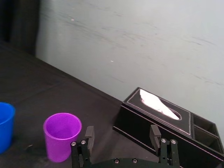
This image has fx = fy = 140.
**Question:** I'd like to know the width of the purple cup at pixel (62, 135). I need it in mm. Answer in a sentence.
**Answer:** My estimate is 57 mm.

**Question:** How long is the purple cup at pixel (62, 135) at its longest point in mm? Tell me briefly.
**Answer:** Looks like 92 mm.

